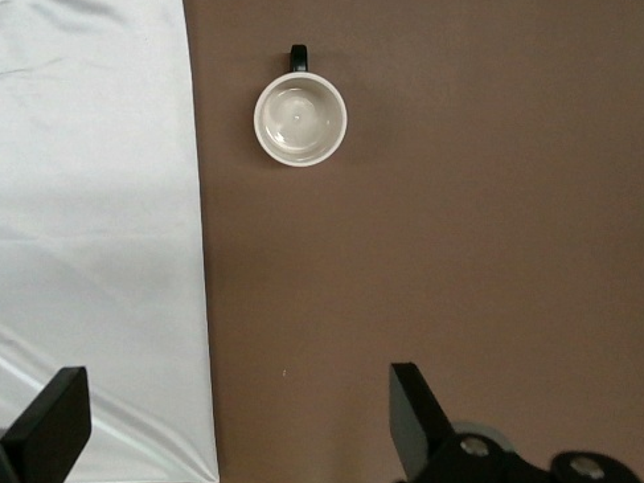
- How far is it, along the gripper's heading, from the fingertips to the black loop handle at pixel (299, 64)? [m] Roughly is fine. Format: JSON
- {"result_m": 0.39}
- Where is the black loop handle at pixel (299, 64) left-right relative to the gripper fingers, and how far? [m] Roughly is fine. Format: JSON Positive means right.
- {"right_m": 0.04}
